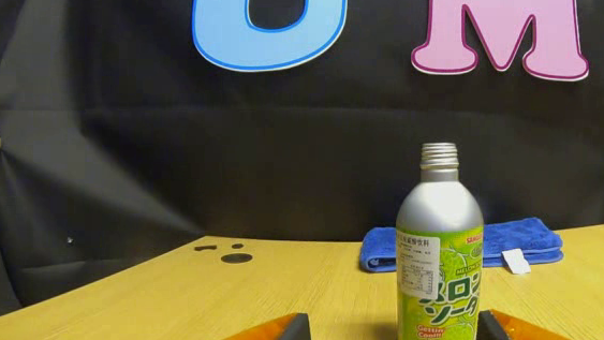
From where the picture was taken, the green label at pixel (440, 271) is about 20 cm away.
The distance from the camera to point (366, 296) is 40 cm.
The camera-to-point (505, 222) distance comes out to 58 cm.
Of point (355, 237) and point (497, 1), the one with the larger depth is point (355, 237).
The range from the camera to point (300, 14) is 52 cm.
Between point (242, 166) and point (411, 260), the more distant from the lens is point (242, 166).
